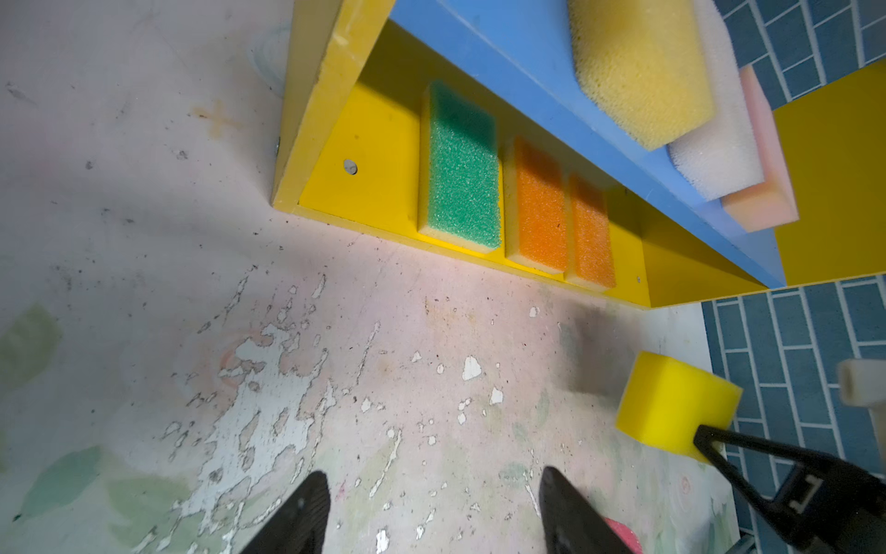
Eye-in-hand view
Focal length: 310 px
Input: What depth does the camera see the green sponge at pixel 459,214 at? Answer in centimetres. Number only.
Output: 23.5
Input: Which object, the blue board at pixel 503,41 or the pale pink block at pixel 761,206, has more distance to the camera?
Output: pale pink block
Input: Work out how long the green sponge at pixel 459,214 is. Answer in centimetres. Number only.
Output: 11.5
